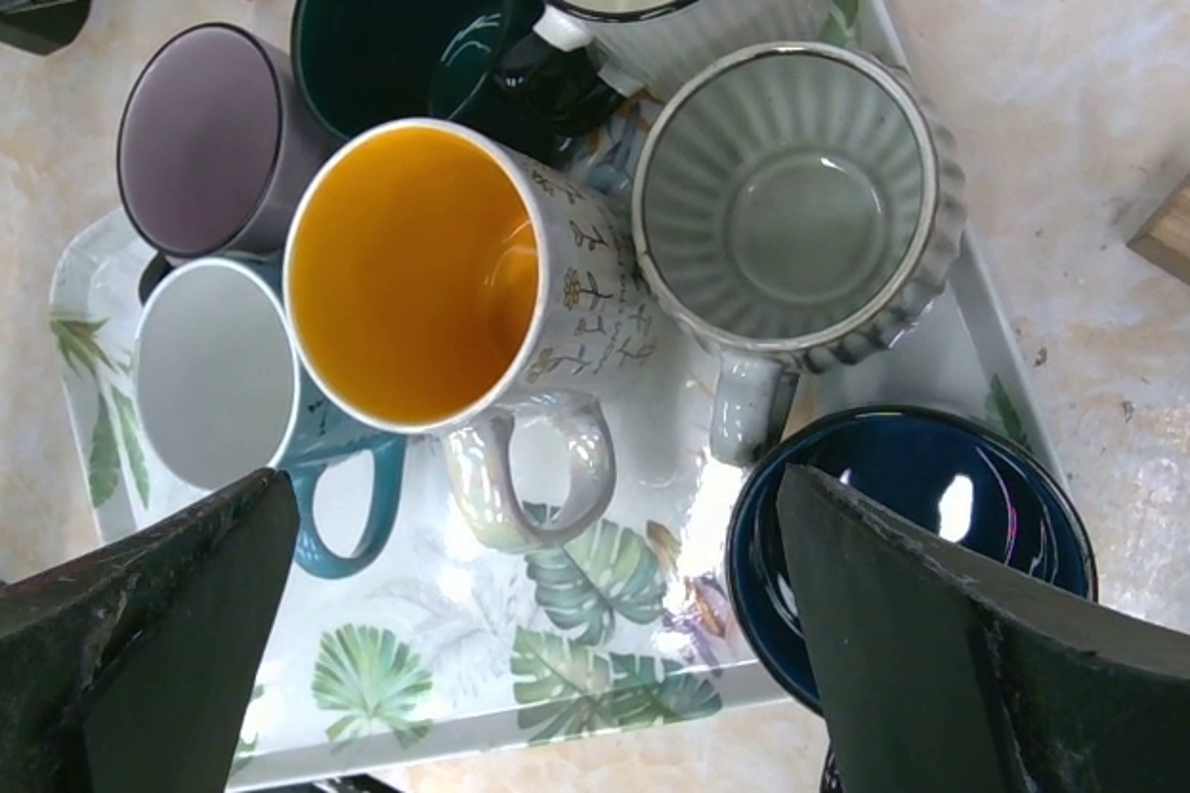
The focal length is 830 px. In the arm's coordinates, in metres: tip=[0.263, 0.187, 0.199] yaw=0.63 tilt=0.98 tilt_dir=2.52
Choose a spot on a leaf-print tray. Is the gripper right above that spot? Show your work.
Leaf-print tray: at (465, 650)
Spot straight below the gripper: (702, 448)
Gap right in the picture ≈ -0.127 m
Gap up in the picture ≈ -0.096 m
Picture right, in the arm's axes = (cos(yaw), sin(yaw)) = (cos(0.63), sin(0.63)) = (0.808, 0.589)
Picture up, in the arm's axes = (-sin(yaw), cos(yaw)) = (-0.589, 0.808)
Move = gap right * picture right + gap up * picture up = -0.127 * (0.808, 0.589) + (-0.096) * (-0.589, 0.808) = (-0.046, -0.152) m
New position = tip + move = (0.263, 0.187) + (-0.046, -0.152) = (0.217, 0.035) m
Distance to move = sqrt((-0.046)^2 + (-0.152)^2) = 0.159 m
Lined up (within 0.02 m)? 0.159 >= 0.02, so no
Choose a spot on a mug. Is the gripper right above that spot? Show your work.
Mug: at (470, 304)
Spot straight below the gripper: (702, 448)
Gap right in the picture ≈ -0.098 m
Gap up in the picture ≈ 0.052 m
Picture right, in the arm's axes = (cos(yaw), sin(yaw)) = (cos(0.63), sin(0.63)) = (0.808, 0.589)
Picture up, in the arm's axes = (-sin(yaw), cos(yaw)) = (-0.589, 0.808)
Move = gap right * picture right + gap up * picture up = -0.098 * (0.808, 0.589) + 0.052 * (-0.589, 0.808) = (-0.110, -0.016) m
New position = tip + move = (0.263, 0.187) + (-0.110, -0.016) = (0.153, 0.171) m
Distance to move = sqrt((-0.110)^2 + (-0.016)^2) = 0.111 m
Lined up (within 0.02 m)? 0.111 >= 0.02, so no
